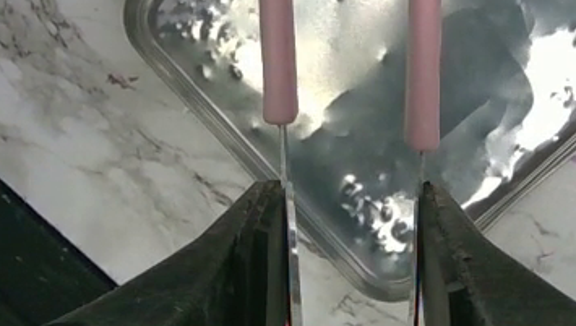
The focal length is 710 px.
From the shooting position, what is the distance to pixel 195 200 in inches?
13.35

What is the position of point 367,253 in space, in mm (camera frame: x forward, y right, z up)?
(326, 37, -41)

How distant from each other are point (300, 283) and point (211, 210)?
54 millimetres

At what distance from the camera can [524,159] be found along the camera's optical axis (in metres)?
0.304

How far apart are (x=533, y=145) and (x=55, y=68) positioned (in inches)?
8.72

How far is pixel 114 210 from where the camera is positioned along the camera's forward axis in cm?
34.7

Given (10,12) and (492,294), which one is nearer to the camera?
(492,294)

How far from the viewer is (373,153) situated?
31.7 centimetres

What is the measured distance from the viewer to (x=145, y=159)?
1.115 ft

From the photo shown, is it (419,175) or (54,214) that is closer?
(419,175)

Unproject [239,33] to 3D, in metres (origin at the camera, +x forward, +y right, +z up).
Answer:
(0.319, -0.021, 0.059)

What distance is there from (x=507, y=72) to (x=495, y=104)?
1.5cm

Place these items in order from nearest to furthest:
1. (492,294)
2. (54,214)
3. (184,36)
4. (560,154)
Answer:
(492,294) → (560,154) → (184,36) → (54,214)

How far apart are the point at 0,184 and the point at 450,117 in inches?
8.48

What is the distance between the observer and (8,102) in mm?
347

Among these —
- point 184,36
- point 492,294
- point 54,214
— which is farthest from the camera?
point 54,214

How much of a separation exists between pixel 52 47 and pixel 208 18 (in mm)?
75

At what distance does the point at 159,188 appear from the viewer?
1.119 feet

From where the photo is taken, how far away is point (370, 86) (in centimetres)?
31.2

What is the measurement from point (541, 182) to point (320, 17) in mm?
124

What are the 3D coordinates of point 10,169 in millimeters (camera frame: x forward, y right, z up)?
(353, -130, -2)

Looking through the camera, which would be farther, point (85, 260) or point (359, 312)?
point (85, 260)

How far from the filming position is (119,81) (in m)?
0.335
